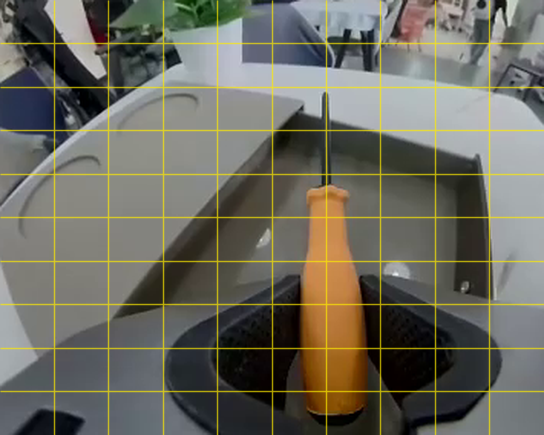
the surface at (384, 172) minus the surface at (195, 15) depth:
-0.036 metres
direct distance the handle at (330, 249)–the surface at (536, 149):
0.321 metres
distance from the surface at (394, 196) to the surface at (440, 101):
0.219 metres
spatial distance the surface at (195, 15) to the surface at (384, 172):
0.287 metres
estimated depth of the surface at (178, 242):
0.124 metres
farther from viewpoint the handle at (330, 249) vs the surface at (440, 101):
The surface at (440, 101)
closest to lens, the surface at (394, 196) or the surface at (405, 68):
The surface at (394, 196)
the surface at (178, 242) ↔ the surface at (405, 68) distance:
3.176 metres
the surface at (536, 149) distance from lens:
0.165 metres
